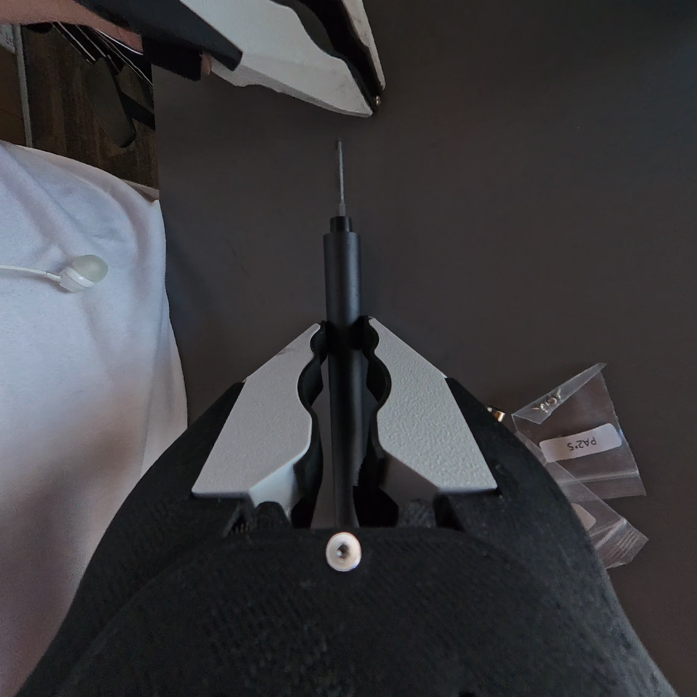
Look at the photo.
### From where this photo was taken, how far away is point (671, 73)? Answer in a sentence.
The camera sees point (671, 73) at a depth of 4.5 inches.

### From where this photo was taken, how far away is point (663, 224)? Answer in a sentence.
The camera sees point (663, 224) at a depth of 4.6 inches.

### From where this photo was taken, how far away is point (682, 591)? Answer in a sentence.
The camera sees point (682, 591) at a depth of 4.9 inches.

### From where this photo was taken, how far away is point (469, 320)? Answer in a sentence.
The camera sees point (469, 320) at a depth of 5.5 inches.

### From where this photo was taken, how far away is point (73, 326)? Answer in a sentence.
The camera sees point (73, 326) at a depth of 5.8 inches.

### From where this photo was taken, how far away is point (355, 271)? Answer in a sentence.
The camera sees point (355, 271) at a depth of 5.1 inches.

